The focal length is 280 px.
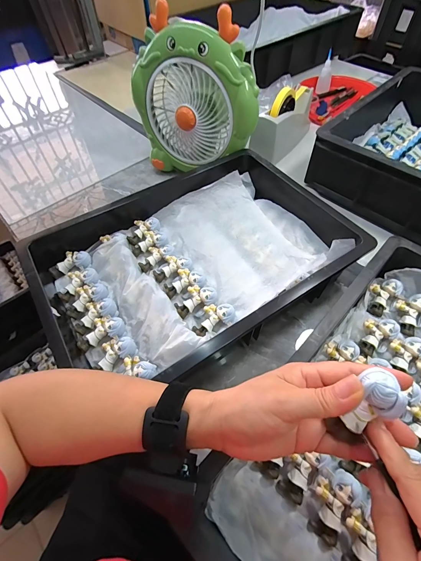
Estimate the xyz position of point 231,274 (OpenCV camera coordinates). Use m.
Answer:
(0.032, -0.009, 0.439)

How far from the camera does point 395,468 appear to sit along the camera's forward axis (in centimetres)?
18.1

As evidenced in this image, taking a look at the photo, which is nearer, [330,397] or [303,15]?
[330,397]

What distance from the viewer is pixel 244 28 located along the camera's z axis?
1.13m

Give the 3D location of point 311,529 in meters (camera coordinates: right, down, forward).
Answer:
(0.101, 0.247, 0.276)

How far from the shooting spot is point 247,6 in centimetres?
109.0

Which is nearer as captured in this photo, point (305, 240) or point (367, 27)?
point (305, 240)

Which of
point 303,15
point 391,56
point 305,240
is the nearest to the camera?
point 305,240

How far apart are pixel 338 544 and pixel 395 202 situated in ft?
1.67

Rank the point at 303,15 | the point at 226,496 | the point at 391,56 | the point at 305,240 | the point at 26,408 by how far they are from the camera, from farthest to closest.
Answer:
1. the point at 391,56
2. the point at 303,15
3. the point at 305,240
4. the point at 226,496
5. the point at 26,408

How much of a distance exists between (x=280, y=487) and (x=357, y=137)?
0.73 meters

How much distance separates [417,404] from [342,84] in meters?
0.91

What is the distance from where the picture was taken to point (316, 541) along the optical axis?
0.27 m

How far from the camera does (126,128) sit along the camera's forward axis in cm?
89.0

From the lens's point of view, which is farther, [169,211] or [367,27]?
[367,27]

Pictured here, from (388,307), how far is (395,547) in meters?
0.31

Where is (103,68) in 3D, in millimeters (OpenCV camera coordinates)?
(-445, -886, 1159)

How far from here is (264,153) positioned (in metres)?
0.65

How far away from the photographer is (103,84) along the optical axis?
117.7cm

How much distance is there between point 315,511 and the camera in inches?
11.17

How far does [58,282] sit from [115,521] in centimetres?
37.6

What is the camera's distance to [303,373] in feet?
0.70

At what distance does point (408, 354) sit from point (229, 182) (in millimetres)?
392
